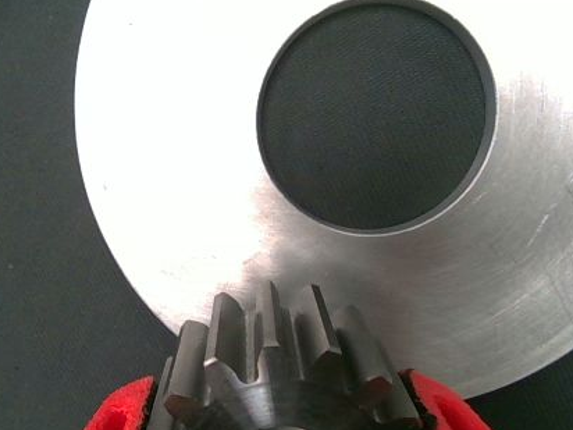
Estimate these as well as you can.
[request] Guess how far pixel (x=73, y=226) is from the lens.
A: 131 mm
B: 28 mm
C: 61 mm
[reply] A
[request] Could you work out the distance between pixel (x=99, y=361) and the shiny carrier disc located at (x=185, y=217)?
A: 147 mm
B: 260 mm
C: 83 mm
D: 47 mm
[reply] D
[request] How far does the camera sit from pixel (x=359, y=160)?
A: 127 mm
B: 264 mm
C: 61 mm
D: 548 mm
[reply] A
